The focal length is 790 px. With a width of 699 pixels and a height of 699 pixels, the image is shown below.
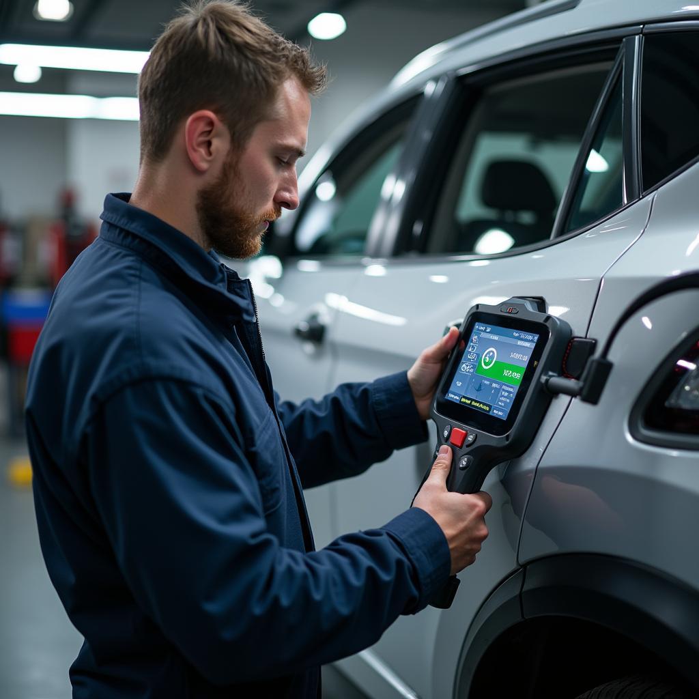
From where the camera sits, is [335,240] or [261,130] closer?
[261,130]

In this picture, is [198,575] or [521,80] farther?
[521,80]

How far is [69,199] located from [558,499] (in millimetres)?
8671

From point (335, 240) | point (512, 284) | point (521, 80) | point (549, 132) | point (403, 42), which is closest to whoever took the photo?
point (512, 284)

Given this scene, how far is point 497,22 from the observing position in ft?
5.80

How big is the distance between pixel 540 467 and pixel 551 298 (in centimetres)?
26

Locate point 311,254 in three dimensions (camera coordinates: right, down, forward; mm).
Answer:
(-128, -318, 2643)

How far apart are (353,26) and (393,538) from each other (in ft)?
29.1

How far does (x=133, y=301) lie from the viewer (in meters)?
0.99

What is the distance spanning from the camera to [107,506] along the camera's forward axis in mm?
950

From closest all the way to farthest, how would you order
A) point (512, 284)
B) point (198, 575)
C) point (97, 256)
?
1. point (198, 575)
2. point (97, 256)
3. point (512, 284)

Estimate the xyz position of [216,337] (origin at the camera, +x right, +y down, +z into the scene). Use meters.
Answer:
(-0.19, -0.02, 1.11)

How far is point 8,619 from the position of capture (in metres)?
2.84

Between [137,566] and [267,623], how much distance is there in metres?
0.17

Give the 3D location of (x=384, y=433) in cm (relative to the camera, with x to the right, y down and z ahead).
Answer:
(7, 16, 149)

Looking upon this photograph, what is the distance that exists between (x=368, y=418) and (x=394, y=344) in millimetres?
190

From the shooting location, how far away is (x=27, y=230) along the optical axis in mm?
11023

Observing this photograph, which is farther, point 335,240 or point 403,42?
point 403,42

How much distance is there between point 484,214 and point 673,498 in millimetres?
3493

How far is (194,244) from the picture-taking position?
109 centimetres

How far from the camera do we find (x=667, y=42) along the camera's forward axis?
1244 mm

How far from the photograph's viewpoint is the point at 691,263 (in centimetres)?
97

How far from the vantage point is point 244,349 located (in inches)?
49.2
